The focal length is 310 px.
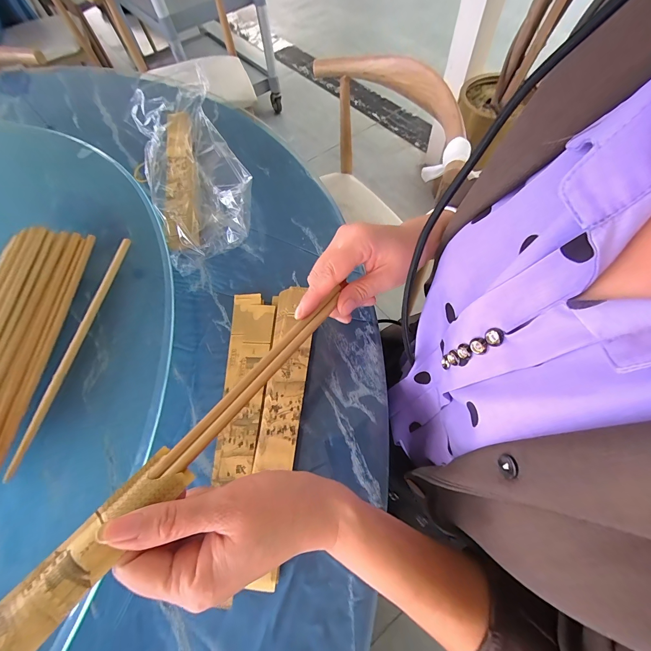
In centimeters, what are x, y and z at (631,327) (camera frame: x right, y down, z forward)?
(12.2, 0.1, 12.4)

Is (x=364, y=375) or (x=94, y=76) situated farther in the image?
(x=94, y=76)

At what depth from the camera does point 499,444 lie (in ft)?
0.594

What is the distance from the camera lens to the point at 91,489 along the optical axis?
0.920ft

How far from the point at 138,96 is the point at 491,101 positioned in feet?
3.982

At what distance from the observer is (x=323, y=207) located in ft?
1.382

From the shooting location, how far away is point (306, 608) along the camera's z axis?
9.42 inches

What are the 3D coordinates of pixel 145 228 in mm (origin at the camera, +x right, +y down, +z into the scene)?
(-235, -126, 405)

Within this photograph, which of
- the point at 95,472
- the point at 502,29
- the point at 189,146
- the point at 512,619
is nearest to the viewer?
the point at 512,619

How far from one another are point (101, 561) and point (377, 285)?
24.1cm

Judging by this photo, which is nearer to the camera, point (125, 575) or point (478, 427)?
point (125, 575)

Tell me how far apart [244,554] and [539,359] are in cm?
19.5

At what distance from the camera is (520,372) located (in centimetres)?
19.0

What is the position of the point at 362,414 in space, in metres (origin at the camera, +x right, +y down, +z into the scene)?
(0.036, 0.087, 0.303)

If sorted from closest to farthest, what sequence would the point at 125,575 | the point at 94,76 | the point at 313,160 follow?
the point at 125,575 → the point at 94,76 → the point at 313,160

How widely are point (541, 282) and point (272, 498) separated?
19.7cm

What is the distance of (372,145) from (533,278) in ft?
5.651

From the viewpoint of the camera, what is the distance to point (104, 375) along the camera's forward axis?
334 mm

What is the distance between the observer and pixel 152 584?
0.507 feet

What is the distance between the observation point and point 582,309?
0.143 metres

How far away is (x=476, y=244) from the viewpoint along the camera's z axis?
22.1cm

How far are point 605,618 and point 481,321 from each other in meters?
0.151
